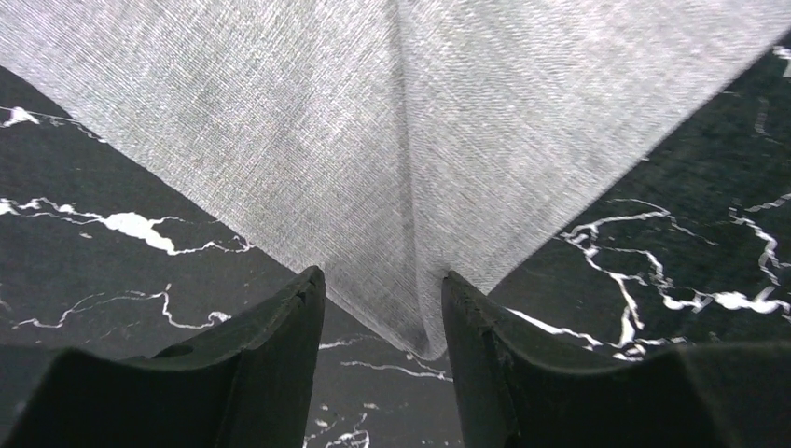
**Would the hand remain short of the cloth at (394, 134) following a 0.5 inches forward move along its axis? Answer in JSON.**
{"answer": true}

